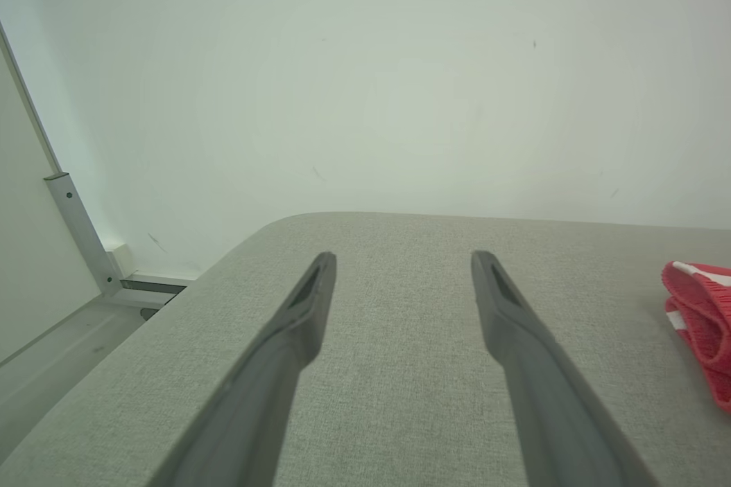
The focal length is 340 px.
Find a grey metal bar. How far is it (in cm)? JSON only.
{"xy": [62, 188], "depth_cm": 79.3}
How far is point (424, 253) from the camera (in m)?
0.408
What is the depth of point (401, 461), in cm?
21.1
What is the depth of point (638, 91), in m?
0.557
